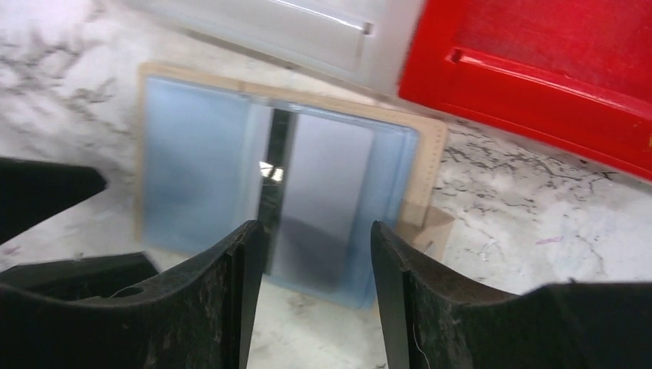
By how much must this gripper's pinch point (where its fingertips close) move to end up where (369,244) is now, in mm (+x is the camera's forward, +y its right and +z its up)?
(18, 26, -10)

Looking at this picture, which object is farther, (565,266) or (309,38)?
(565,266)

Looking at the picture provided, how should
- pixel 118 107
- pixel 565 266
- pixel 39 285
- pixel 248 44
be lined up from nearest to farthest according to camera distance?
1. pixel 39 285
2. pixel 248 44
3. pixel 565 266
4. pixel 118 107

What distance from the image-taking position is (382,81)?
12.2cm

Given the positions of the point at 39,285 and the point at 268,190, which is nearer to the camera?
the point at 39,285

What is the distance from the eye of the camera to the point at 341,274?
173mm

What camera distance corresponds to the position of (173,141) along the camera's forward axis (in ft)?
0.601

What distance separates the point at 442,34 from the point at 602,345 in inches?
3.52

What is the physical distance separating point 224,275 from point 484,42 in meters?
0.117

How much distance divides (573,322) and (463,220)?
13.6 cm

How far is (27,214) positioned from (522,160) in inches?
9.16

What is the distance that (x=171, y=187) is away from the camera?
7.47 inches

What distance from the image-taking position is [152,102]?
181 millimetres

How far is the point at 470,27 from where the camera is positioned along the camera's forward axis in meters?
0.120

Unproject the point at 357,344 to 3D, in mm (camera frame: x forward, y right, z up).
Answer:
(187, 16, -89)

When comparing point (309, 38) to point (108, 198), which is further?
point (108, 198)

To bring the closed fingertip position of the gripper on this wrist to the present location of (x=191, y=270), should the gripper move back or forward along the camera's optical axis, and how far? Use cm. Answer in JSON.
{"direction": "back", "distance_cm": 6.0}

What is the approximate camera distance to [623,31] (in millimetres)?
130

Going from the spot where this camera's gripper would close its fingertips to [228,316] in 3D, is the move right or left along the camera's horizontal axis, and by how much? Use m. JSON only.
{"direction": "left", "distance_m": 0.024}

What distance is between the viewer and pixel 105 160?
0.640 ft

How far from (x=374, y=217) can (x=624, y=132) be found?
0.099 m

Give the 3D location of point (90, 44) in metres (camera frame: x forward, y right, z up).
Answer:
(0.181, -0.131, 0.078)

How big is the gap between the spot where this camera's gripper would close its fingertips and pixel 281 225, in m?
0.031

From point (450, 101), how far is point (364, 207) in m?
0.068

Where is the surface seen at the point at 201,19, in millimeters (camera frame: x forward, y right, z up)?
(132, -51, 67)

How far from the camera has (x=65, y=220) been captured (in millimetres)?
211

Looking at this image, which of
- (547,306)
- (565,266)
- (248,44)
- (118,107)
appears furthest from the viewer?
(118,107)
